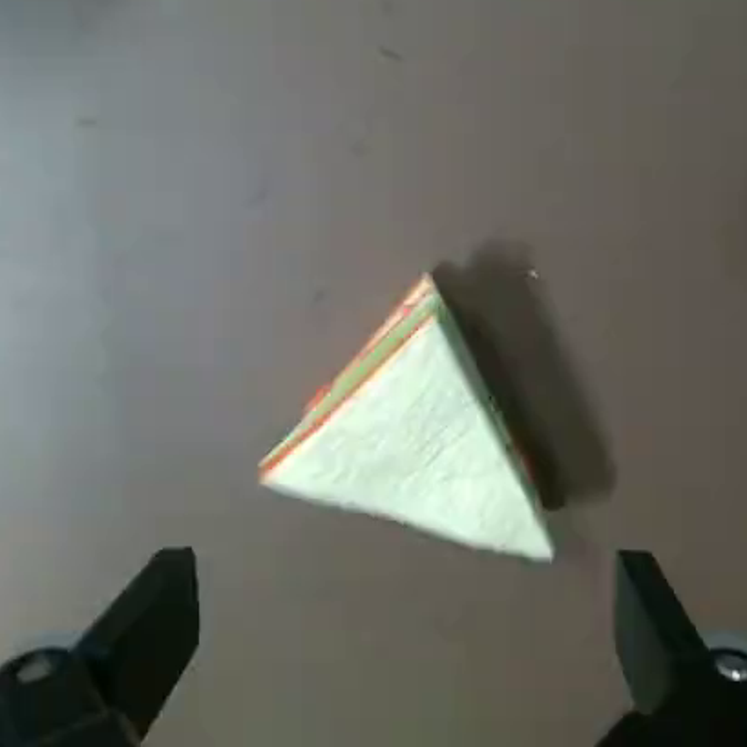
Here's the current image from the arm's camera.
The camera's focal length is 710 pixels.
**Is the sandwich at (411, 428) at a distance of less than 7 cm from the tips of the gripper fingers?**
nope

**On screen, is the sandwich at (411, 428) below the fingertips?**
nope

